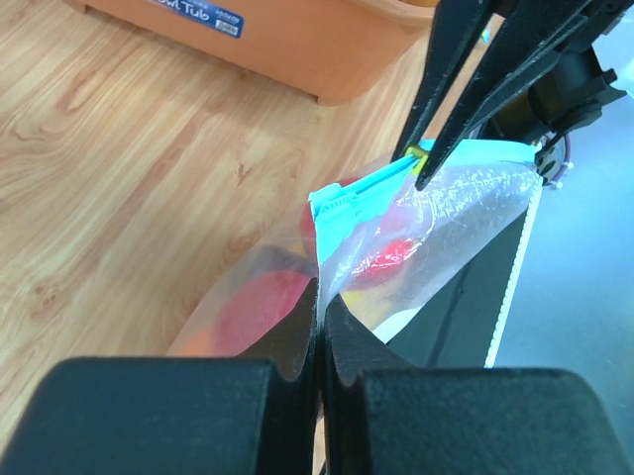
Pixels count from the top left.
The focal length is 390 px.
[request] Need depth of the spot at column 136, row 320 from the camera. Report lengths in centimetres. Use a full sentence.
[reply] From the lens, the spot at column 136, row 320 is about 31.6 centimetres away.
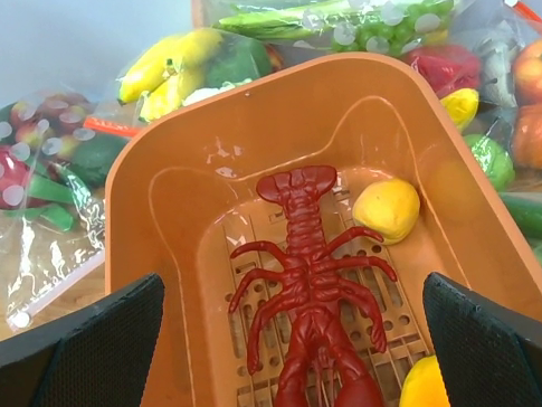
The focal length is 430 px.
[request] Need depth of the spot at column 325, row 268 from the camera. Report lengths in centimetres. Use a full sentence.
[reply] From the lens, the spot at column 325, row 268 is about 38.9 centimetres away.
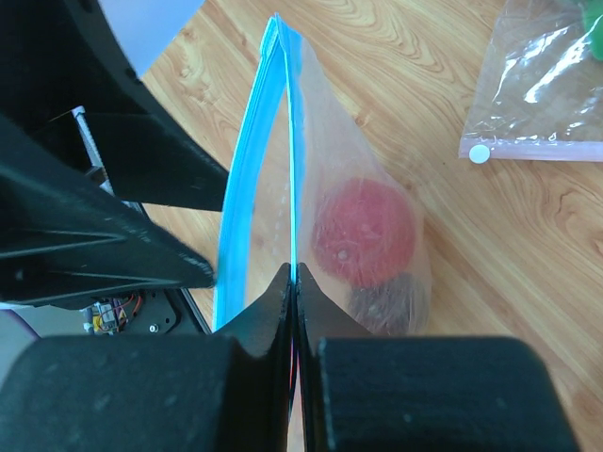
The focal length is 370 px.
[request] Need depth of the spot at column 413, row 116 from the camera. Report lengths in centimetres. Use a full sentence.
[reply] From the lens, the spot at column 413, row 116 is about 37.2 centimetres away.
